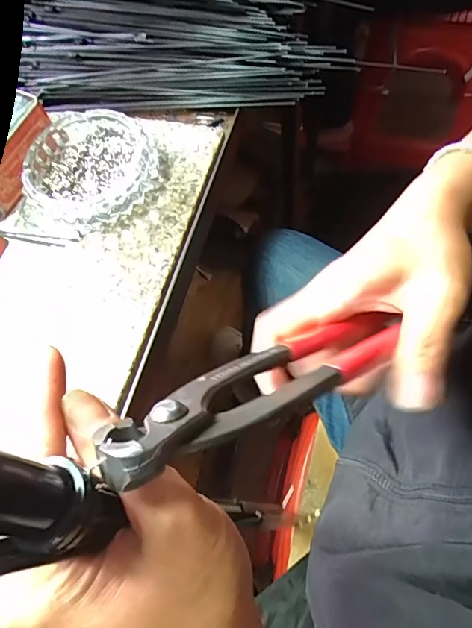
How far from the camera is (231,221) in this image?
43.84 inches

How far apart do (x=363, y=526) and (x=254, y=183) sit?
2.928 ft

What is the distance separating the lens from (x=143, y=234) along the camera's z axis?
14.95 inches

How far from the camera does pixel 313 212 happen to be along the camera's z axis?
1215 mm

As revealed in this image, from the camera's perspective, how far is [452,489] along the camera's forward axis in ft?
0.817

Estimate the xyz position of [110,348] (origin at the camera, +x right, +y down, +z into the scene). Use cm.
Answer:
(-10.1, 2.8, 34.0)

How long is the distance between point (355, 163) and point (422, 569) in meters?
1.271

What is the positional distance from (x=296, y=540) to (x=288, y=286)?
0.311 meters

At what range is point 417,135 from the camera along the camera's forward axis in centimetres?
128.7

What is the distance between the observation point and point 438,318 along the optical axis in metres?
0.185

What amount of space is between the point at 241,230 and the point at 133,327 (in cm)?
82.9

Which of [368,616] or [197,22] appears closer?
[368,616]

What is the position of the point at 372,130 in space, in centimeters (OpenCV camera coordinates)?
(39.3, -53.1, 121.4)

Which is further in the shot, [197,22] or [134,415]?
[134,415]

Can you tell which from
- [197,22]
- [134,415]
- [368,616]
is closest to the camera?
[368,616]

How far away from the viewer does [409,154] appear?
1282 millimetres

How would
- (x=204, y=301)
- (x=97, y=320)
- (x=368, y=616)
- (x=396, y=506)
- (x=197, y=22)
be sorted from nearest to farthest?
(x=368, y=616)
(x=396, y=506)
(x=97, y=320)
(x=197, y=22)
(x=204, y=301)

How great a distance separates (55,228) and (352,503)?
0.349m

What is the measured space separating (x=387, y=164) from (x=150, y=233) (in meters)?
1.147

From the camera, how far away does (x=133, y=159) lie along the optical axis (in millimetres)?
396

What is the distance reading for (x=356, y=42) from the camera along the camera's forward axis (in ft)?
3.307

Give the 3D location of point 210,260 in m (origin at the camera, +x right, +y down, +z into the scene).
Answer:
(-0.072, -0.148, 1.170)

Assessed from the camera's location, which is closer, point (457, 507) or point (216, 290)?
point (457, 507)
